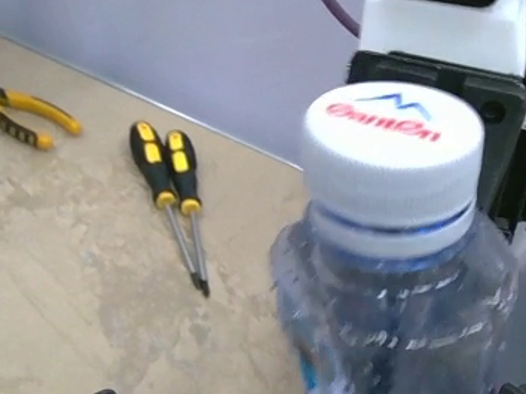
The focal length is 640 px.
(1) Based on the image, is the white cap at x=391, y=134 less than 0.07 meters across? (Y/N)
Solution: Y
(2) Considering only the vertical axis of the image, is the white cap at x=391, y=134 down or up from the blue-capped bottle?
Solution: up
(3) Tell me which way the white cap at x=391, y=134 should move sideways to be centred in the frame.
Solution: left
